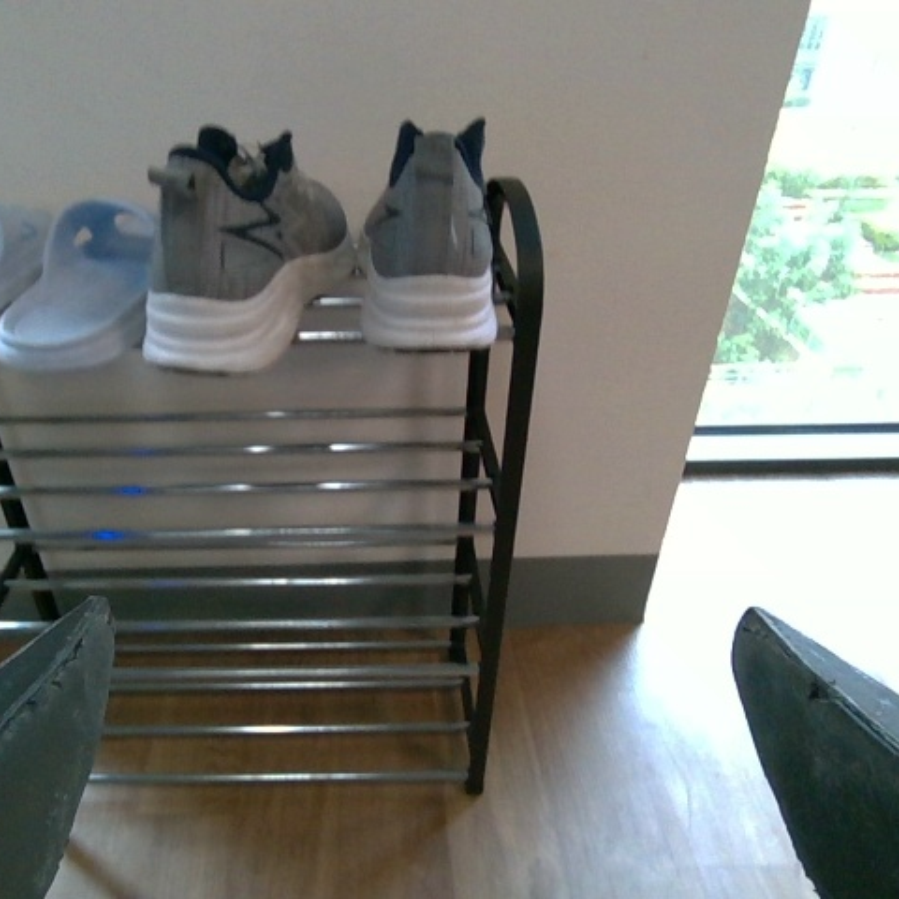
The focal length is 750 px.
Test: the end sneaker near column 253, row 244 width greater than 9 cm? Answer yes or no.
Yes

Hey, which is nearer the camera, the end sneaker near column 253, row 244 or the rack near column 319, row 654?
The end sneaker

